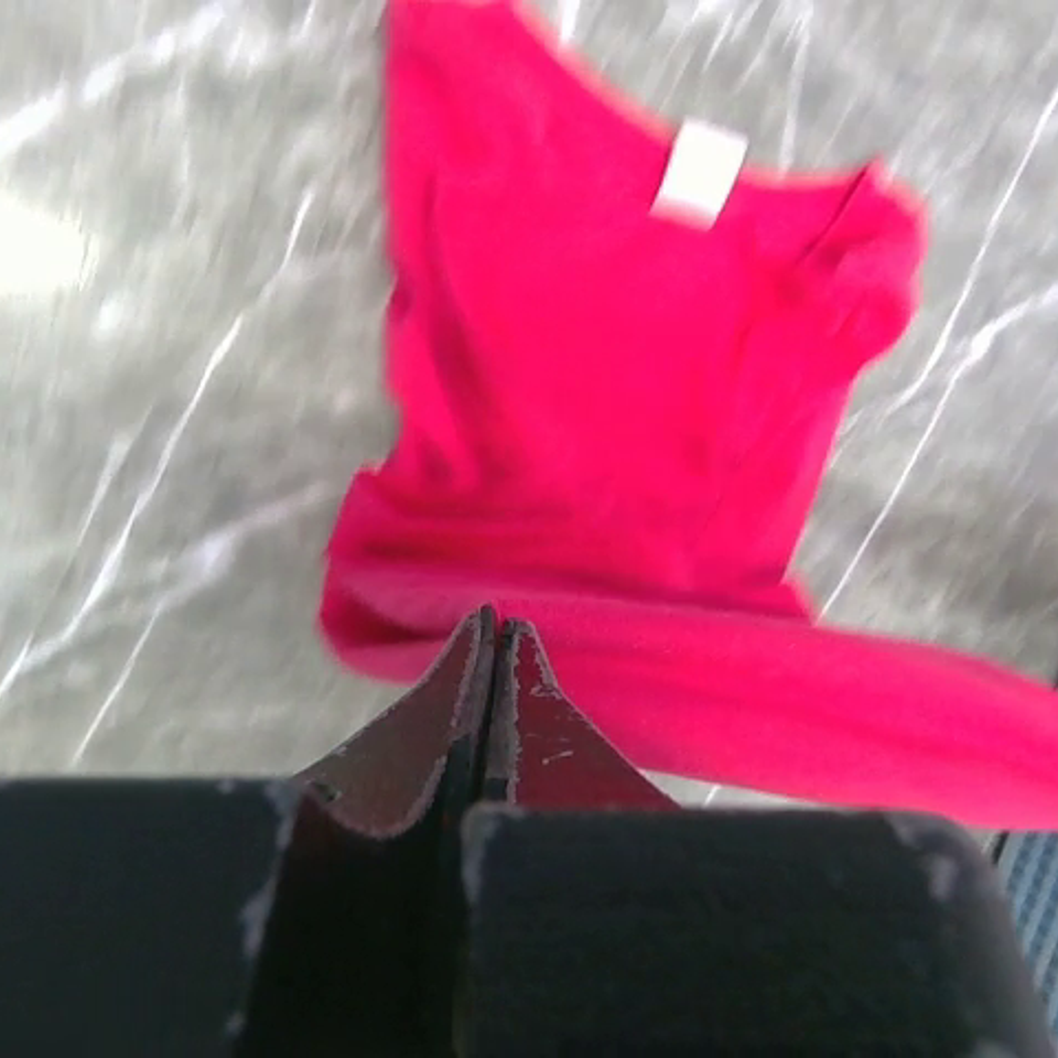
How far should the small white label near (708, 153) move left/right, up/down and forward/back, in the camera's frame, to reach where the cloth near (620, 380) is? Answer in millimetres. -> Left 32 mm, down 83 mm, forward 8 mm
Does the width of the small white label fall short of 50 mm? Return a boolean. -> True
